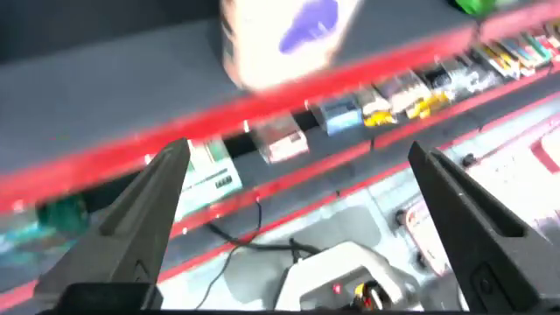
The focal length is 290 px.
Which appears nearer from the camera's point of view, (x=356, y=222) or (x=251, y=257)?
(x=251, y=257)

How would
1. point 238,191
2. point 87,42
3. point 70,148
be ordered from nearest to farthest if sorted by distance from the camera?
point 70,148
point 87,42
point 238,191

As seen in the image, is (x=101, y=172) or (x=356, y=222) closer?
(x=101, y=172)

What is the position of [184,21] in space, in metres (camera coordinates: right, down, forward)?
(-0.132, -0.189, 0.386)

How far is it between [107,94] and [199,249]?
0.731 meters

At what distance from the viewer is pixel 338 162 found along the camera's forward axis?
805 mm

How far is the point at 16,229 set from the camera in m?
0.438

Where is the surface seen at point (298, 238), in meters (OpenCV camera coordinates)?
(0.074, 0.338, 1.260)

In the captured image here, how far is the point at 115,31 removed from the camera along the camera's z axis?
1.190 feet

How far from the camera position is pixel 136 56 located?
35.1 cm

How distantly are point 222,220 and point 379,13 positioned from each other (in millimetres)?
798

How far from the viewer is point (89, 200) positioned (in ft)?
2.066

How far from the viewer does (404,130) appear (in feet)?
2.890

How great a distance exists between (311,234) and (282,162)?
0.643 meters

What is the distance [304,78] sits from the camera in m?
0.371

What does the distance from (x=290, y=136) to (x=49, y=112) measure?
1.662 ft

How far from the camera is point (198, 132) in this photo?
0.344 m

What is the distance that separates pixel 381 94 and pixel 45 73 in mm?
778

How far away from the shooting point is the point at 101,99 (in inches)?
12.61

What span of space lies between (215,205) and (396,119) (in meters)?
0.582

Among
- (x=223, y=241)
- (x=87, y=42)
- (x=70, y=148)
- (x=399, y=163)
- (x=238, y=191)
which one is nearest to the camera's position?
(x=70, y=148)

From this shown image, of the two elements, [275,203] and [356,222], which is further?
[356,222]

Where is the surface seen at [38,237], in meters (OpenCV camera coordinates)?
(-0.411, 0.129, 0.480)
